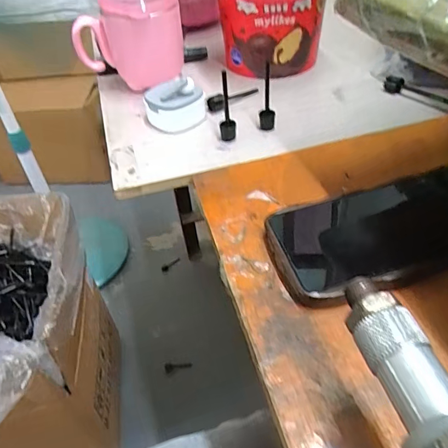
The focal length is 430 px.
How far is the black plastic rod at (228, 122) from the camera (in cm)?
37.7
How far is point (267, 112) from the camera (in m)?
0.381
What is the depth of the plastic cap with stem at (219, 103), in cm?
44.3
